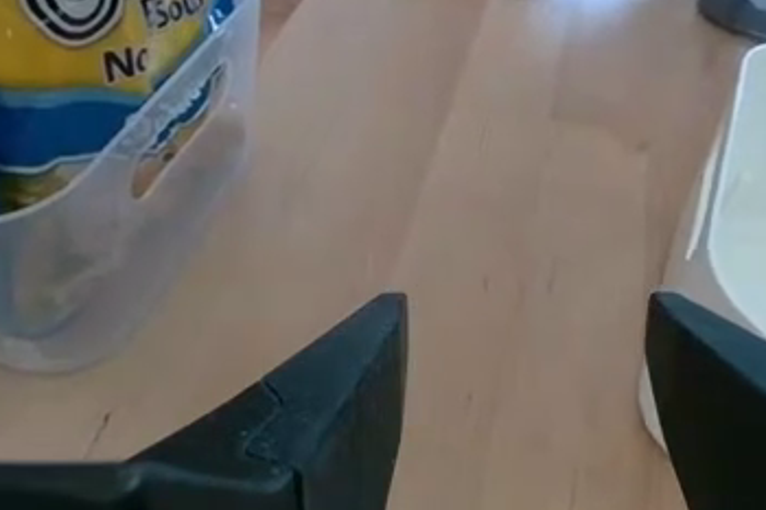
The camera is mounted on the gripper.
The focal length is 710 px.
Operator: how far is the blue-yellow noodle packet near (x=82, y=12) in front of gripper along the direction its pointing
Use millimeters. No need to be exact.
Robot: 87
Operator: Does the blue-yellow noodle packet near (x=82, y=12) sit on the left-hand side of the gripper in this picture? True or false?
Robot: true
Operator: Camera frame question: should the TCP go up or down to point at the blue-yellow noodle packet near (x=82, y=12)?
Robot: up
